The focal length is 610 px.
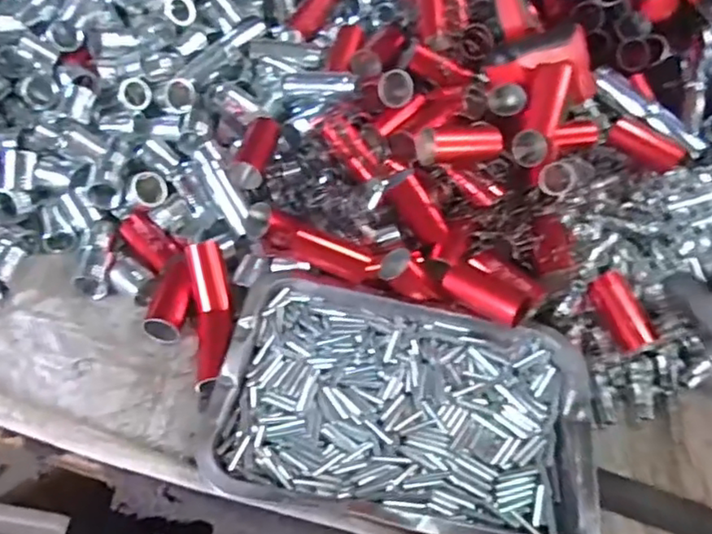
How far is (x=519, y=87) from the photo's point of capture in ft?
1.786

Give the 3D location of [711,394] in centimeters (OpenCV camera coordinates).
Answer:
(27.5, 10.0, 50.4)

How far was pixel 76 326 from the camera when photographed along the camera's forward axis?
465mm

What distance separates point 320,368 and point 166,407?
11.7cm

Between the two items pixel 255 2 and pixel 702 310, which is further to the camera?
pixel 255 2

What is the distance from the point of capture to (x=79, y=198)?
502 millimetres

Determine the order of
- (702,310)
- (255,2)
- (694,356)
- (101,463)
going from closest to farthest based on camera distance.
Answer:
(101,463) < (702,310) < (694,356) < (255,2)

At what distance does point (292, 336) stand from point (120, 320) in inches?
5.76

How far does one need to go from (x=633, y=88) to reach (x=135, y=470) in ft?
1.908

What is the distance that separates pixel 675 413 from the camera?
491 millimetres

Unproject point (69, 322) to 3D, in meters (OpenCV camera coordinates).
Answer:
(-0.228, 0.044, 0.464)

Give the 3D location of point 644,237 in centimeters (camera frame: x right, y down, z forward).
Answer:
(25.7, -2.6, 57.6)

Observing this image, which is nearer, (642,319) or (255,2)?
(642,319)

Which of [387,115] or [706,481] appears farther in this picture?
[387,115]

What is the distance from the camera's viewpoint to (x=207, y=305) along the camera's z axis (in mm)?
470

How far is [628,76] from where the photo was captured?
0.653m

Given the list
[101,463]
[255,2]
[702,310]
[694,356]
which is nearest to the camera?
[101,463]

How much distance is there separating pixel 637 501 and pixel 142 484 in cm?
34.3

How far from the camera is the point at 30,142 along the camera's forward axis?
50.6cm

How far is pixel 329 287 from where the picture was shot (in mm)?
488

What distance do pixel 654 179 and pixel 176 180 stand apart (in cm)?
44.3

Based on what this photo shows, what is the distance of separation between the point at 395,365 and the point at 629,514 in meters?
0.187

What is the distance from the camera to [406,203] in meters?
0.520
